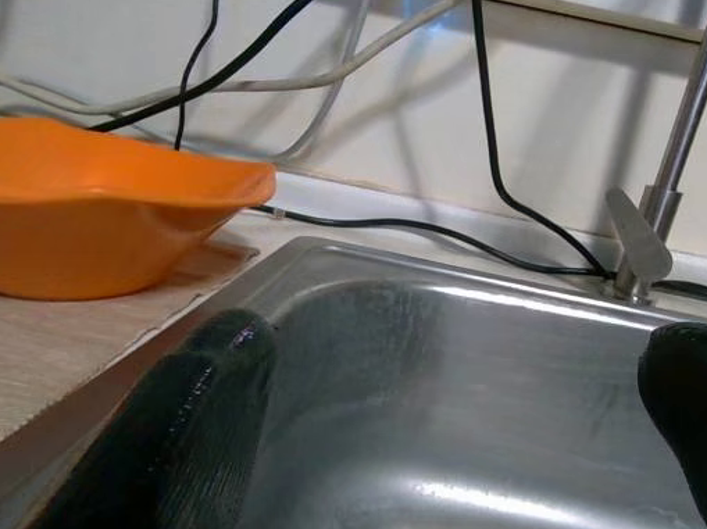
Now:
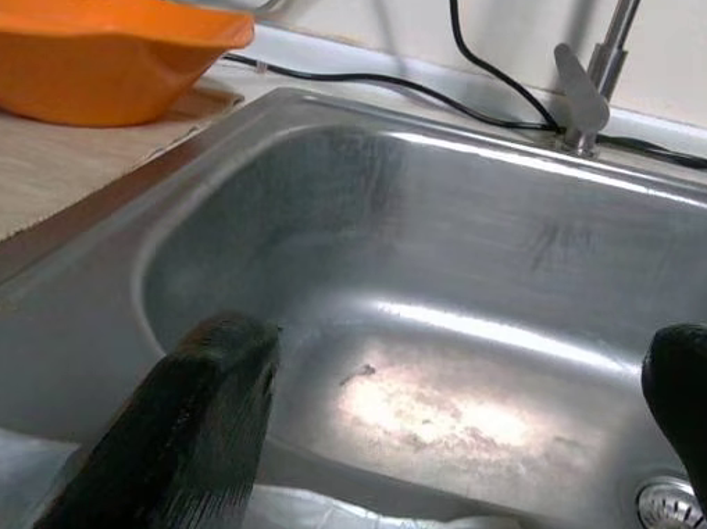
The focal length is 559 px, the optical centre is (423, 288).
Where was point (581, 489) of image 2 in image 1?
out of view
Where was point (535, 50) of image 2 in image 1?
[574, 191]
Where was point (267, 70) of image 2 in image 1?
[284, 217]
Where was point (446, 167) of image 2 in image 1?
[488, 322]
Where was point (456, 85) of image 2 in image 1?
[489, 229]
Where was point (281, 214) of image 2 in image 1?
[298, 388]
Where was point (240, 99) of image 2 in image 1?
[256, 253]
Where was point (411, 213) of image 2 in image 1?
[448, 374]
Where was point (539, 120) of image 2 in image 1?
[583, 264]
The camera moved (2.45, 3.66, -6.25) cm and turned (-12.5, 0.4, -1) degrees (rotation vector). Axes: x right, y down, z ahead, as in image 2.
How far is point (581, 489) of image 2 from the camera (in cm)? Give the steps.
Same point in image 1: out of view, so can't triangulate
Estimated depth ≈ 41.3 cm
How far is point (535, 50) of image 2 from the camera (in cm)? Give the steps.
Same point in image 1: (574, 191)
Lens distortion: small
Corrected for the turn = (574, 191) rotated by (12.5, -0.4, 1) degrees = (582, 61)
Shift in x = 582 - 535 = 47 px
Pixels from centre = 582 - 423 = 159 px
Depth = (focal length × move right - pixels from centre × move ahead) / shift = (559 × 2.45 - 159 × (-6.25)) / 47 = (1369.55 - (-993.75)) / 47 = 2363.3 / 47 = 50.3 cm
